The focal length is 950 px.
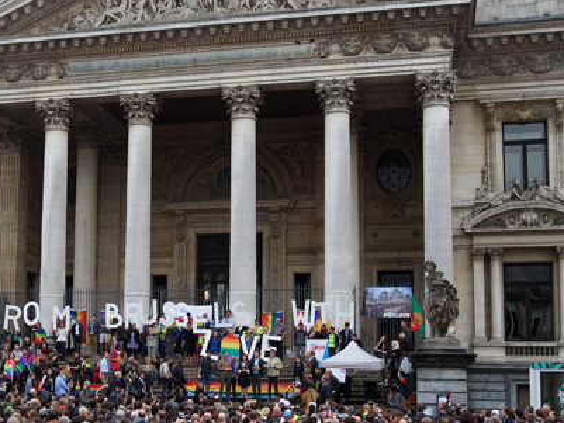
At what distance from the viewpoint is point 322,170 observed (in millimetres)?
35951

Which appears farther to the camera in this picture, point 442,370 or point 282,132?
point 282,132

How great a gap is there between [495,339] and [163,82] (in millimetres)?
13468

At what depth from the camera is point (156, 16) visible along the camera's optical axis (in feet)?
102

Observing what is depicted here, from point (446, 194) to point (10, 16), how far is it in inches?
606

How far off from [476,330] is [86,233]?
1367 centimetres

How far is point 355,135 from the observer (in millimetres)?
33081

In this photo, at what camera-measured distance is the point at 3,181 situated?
113 ft

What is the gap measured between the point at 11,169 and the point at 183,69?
8426mm

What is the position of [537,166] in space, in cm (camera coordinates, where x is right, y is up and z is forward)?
(831, 143, 3259)

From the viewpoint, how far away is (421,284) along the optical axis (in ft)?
111

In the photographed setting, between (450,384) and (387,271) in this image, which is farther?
(387,271)

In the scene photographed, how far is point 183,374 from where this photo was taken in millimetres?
26055

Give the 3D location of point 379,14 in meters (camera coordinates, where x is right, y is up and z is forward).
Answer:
(2.85, 5.91, 29.65)

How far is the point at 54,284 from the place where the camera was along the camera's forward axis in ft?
97.8

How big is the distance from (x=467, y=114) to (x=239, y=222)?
8.77 metres

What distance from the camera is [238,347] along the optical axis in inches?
1012

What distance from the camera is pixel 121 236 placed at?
118 feet

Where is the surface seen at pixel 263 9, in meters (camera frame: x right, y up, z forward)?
(-0.63, 6.33, 30.36)

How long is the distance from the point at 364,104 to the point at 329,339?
10250mm
